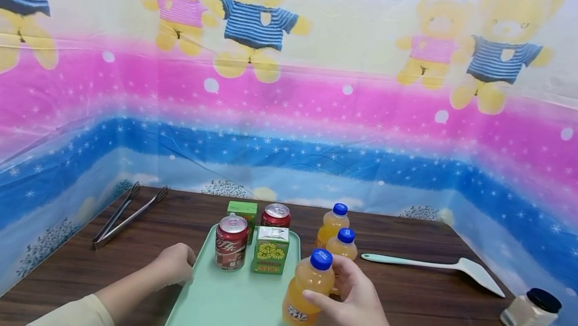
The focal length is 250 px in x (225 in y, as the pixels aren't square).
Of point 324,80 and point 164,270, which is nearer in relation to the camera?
point 164,270

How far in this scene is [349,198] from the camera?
801 mm

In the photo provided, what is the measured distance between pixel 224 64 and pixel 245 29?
0.352ft

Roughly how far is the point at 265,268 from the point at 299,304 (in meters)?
0.17

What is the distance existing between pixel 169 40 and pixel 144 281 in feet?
1.89

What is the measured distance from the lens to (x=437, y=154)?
741 mm

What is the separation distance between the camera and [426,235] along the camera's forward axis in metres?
0.74

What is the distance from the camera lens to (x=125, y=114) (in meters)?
0.68

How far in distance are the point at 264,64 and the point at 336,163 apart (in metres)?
0.37

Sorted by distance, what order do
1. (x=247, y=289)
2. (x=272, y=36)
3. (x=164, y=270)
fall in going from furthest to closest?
(x=272, y=36) > (x=247, y=289) > (x=164, y=270)

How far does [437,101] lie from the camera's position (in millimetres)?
685

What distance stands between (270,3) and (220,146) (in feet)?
1.38

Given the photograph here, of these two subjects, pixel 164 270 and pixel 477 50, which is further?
pixel 477 50

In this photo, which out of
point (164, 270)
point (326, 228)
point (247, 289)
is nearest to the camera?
point (164, 270)

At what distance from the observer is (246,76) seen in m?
0.64

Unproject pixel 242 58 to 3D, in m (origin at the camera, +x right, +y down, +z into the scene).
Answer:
(-0.119, -0.294, 0.623)

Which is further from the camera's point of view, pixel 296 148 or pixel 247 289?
pixel 296 148

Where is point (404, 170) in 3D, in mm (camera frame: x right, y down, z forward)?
(346, 24, 757)

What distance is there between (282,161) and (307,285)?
45.0 centimetres

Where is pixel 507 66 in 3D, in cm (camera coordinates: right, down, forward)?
(57.9, -28.2, 66.7)

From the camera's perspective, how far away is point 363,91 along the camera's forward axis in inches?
27.21

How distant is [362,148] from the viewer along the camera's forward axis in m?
0.74

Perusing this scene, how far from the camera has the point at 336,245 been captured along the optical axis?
18.03 inches
